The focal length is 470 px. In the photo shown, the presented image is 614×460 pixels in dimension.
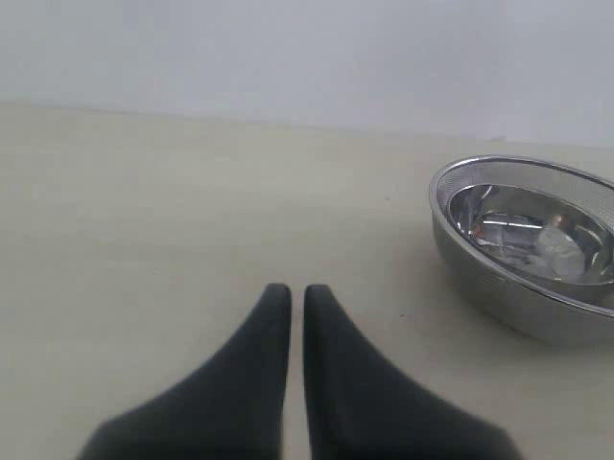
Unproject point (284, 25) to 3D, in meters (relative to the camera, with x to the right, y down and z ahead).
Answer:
(-0.027, -0.235, 0.607)

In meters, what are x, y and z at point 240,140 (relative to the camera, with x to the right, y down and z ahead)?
(-0.084, -0.089, 0.611)

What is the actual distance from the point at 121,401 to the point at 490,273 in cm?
24.4

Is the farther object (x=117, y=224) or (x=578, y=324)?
(x=117, y=224)

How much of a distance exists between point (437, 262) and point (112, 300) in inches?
10.70

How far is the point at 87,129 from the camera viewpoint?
59.5 cm

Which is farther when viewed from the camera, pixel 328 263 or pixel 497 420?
pixel 328 263

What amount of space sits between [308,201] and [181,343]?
0.220 metres

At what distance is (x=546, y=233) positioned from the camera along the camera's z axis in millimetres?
413

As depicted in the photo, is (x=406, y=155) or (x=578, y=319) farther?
(x=406, y=155)

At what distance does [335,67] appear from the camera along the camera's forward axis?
2.097ft

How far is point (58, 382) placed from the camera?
0.284 metres

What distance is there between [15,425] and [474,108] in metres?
0.634

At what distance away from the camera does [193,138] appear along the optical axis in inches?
23.73

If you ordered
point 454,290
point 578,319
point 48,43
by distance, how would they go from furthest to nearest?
1. point 48,43
2. point 454,290
3. point 578,319

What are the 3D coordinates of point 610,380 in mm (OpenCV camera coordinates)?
(209, 118, 327)

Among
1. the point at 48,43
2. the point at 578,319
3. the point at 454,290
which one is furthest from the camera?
the point at 48,43

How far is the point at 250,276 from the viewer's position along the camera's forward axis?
38.3 cm

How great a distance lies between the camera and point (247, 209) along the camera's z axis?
1.544 ft

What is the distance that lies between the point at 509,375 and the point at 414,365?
2.55 inches

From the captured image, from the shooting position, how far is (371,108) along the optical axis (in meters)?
0.674

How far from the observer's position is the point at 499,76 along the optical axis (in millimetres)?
652

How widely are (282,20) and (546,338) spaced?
0.471 meters
